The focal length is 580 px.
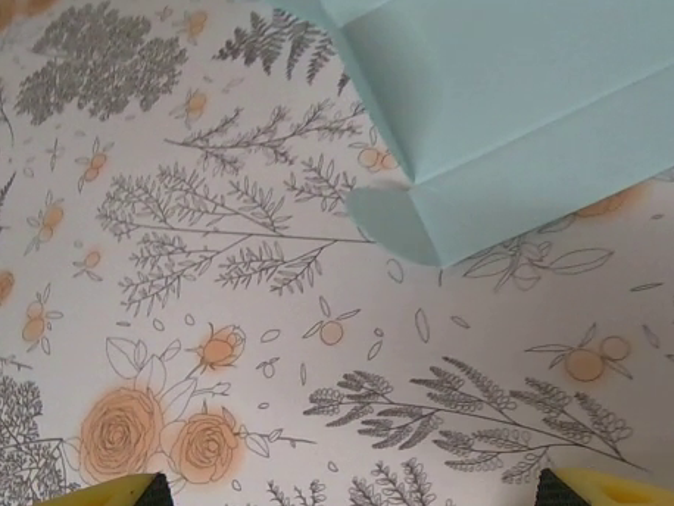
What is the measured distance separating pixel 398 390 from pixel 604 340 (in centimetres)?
7.0

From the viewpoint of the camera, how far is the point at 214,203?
265mm

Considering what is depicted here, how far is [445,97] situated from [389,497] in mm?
160

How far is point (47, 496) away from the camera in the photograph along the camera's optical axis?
232 mm

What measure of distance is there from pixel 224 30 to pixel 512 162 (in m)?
0.179

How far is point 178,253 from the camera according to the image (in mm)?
260

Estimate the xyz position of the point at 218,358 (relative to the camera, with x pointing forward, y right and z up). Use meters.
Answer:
(0.231, -0.048, -0.042)

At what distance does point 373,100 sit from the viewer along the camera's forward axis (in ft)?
0.831

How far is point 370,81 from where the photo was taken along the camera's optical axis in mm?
263

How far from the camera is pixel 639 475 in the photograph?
16.5 centimetres

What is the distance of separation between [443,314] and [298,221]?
7.6cm

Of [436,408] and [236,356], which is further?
[236,356]

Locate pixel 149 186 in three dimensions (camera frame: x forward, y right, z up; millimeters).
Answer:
(285, -92, 33)

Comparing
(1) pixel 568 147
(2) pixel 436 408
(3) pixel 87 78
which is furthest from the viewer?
(3) pixel 87 78

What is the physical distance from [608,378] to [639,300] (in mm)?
28

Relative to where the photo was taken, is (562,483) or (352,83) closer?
(562,483)

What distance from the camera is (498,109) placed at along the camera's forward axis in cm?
23.4

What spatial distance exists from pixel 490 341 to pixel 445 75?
12.0cm

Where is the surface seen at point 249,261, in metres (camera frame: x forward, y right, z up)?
(0.245, -0.037, -0.004)

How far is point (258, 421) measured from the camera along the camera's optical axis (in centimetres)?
21.4

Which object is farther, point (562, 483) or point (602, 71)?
point (602, 71)

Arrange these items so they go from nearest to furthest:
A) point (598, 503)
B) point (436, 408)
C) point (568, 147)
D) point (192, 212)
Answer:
point (598, 503) < point (436, 408) < point (568, 147) < point (192, 212)

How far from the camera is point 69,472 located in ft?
0.764
